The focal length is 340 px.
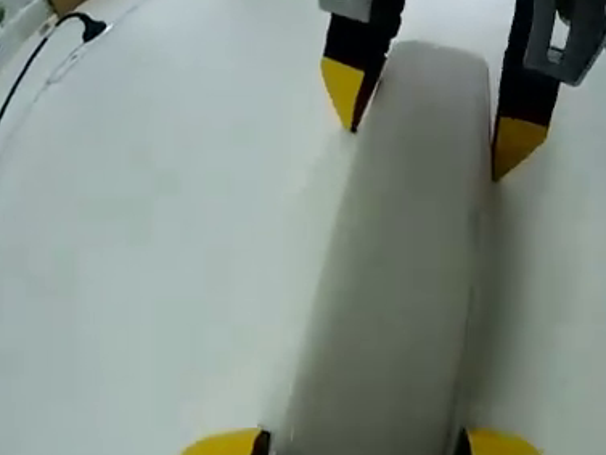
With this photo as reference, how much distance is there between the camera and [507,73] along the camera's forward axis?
97 millimetres

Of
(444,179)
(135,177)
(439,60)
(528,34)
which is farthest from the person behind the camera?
(135,177)

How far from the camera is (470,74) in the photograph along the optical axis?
144mm

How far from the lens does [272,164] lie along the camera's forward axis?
0.172 meters

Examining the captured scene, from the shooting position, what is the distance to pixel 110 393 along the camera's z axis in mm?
133

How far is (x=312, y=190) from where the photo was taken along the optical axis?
0.160 m

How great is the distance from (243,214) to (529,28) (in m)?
0.141

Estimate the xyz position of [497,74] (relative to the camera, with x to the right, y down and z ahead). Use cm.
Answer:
(12.2, -10.8, 18.4)

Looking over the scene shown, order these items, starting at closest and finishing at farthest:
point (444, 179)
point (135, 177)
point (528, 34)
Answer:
1. point (528, 34)
2. point (444, 179)
3. point (135, 177)

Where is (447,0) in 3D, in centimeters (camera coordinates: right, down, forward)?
(11.6, -21.5, 24.1)

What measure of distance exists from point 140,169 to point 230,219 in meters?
0.079

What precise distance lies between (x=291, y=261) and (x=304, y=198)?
31 mm

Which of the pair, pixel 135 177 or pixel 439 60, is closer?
pixel 439 60

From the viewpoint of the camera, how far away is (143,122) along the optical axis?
213mm

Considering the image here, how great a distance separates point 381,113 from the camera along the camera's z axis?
140 mm

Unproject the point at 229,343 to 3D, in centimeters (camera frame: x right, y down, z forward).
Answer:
(-3.2, 4.7, 13.4)

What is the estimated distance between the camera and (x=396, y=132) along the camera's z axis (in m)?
0.132

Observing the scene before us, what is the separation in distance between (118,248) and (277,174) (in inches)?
3.76

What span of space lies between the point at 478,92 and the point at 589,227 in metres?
0.089

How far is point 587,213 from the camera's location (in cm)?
13.0

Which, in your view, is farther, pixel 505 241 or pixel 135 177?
pixel 135 177

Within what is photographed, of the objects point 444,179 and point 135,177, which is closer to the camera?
point 444,179

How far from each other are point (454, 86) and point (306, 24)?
0.496 feet
